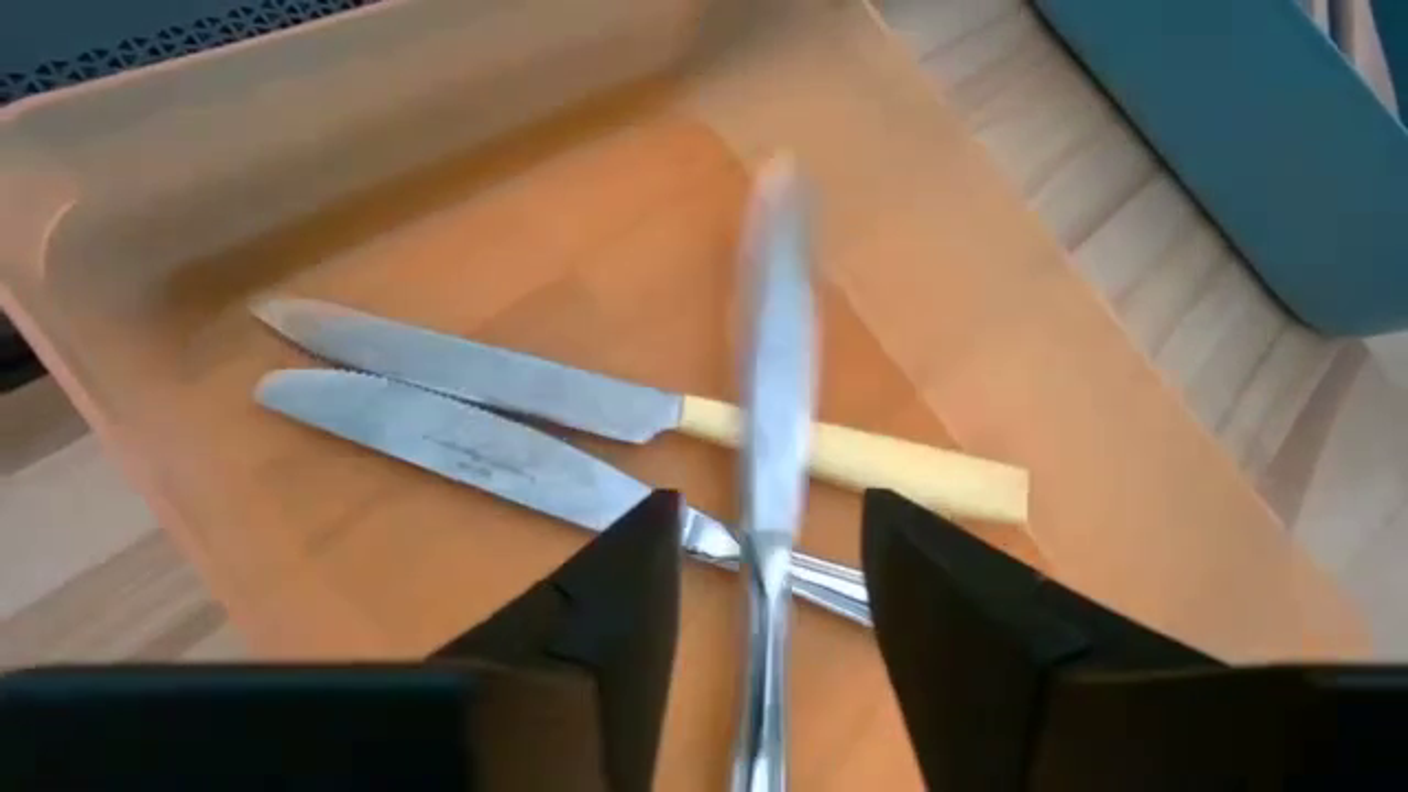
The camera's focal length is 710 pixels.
Q: Is a right pan the correct fix for the silver knife at (427,430) being off-centre?
Options: no | yes
A: no
Q: If crop_x is updated from the silver knife at (427,430)'s center x to the silver utensil at (779,381)'s center x, does the crop move toward the left or right?
Options: right | left
A: right
Q: To slide the blade at (511,381) horizontally in the image until it touches the silver utensil at (779,381), which way does the blade at (511,381) move, right or left?
Options: left | right
A: right
